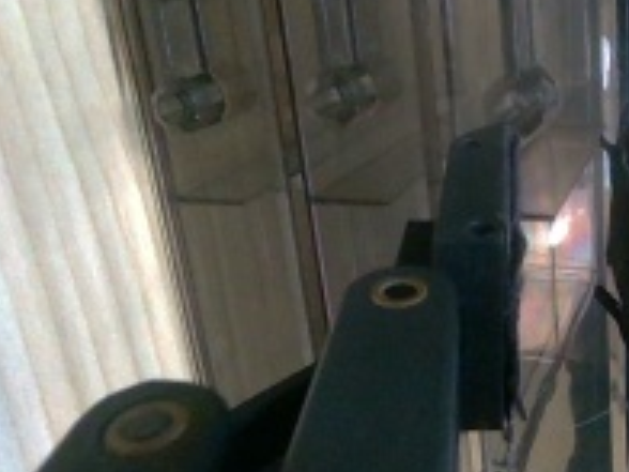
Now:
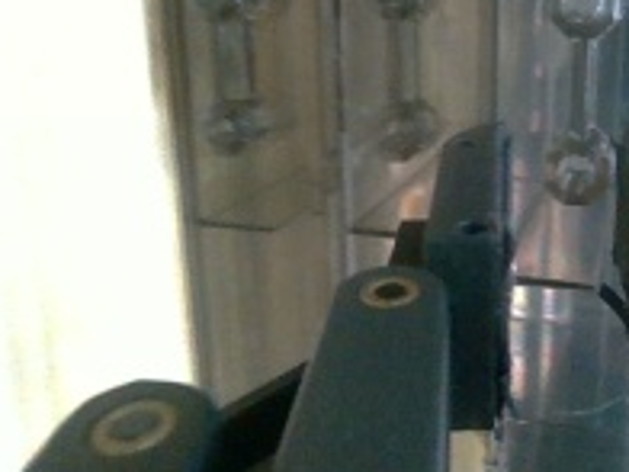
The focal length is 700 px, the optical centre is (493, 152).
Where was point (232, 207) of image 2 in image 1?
[202, 182]
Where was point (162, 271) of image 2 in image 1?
[144, 247]
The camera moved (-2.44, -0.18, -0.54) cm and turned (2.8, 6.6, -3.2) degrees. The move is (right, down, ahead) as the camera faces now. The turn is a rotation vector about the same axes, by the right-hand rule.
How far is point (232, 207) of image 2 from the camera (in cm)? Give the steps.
In image 1: (202, 182)
Lens distortion: small
Corrected for the turn = (202, 182) rotated by (-2.8, -6.6, 3.2) degrees = (99, 199)
Shift in x = 99 - 232 = -133 px
Pixels from centre = 99 - 493 = -394 px
Depth = (focal length * move right - pixels from centre * move ahead) / shift = (700 * (-2.44) - (-394) * (-0.54)) / (-133) = (-1708 - 212.76) / (-133) = -1920.76 / (-133) = 14.4 cm
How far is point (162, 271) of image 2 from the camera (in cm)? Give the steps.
In image 1: (144, 247)
Lens distortion: small
Corrected for the turn = (144, 247) rotated by (-2.8, -6.6, 3.2) degrees = (27, 266)
Shift in x = 27 - 162 = -135 px
Pixels from centre = 27 - 493 = -466 px
Depth = (focal length * move right - pixels from centre * move ahead) / shift = (700 * (-2.44) - (-466) * (-0.54)) / (-135) = (-1708 - 251.64) / (-135) = -1959.64 / (-135) = 14.5 cm
